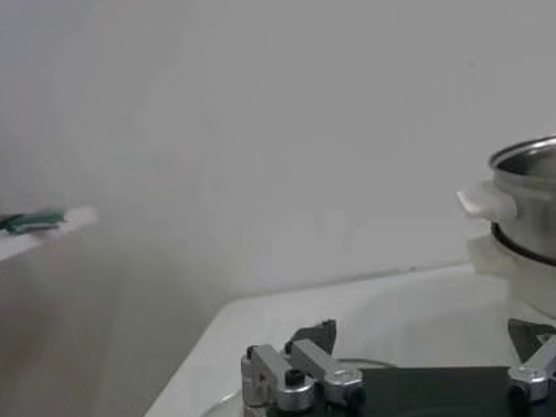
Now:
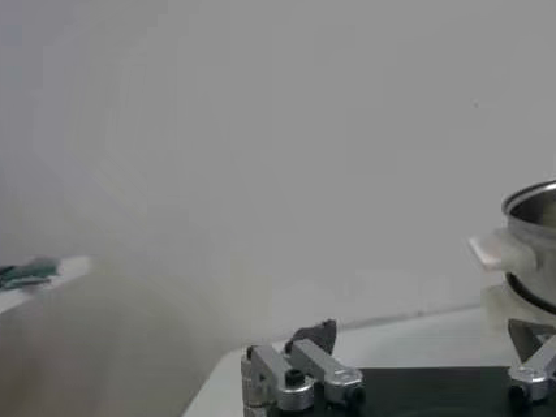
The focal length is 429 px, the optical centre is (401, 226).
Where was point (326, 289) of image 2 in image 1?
[322, 244]
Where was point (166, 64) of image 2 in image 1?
[161, 16]
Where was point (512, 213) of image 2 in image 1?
[498, 166]
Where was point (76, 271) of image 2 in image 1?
[82, 220]
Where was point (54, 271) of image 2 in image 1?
[61, 218]
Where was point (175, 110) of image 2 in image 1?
[171, 63]
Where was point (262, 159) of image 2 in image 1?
[259, 114]
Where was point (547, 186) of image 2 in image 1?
[534, 144]
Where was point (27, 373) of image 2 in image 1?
[37, 319]
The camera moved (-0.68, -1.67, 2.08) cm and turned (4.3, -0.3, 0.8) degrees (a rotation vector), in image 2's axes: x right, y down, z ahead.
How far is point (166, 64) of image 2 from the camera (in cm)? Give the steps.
Match in image 1: (161, 16)
Lens distortion: small
With the camera's turn undone = (161, 16) rotated by (-4.3, 0.3, -0.8) degrees = (169, 58)
Shift in y = 58 - 64 = -6 px, too small to triangulate
Depth ≈ 60.7 cm
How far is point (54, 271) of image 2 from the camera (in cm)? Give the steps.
Match in image 1: (61, 218)
Lens distortion: small
With the camera's turn undone = (61, 218) rotated by (-4.3, 0.3, -0.8) degrees = (64, 255)
Shift in y = 255 - 271 = -16 px
Pixels from centre = 255 - 226 = 29 px
Depth = (focal length × move down - pixels from centre × move ahead) / shift = (429 × (-1.67) - 29 × 2.08) / (-16) = (-716.43 - 60.32) / (-16) = -776.75 / (-16) = 48.5 cm
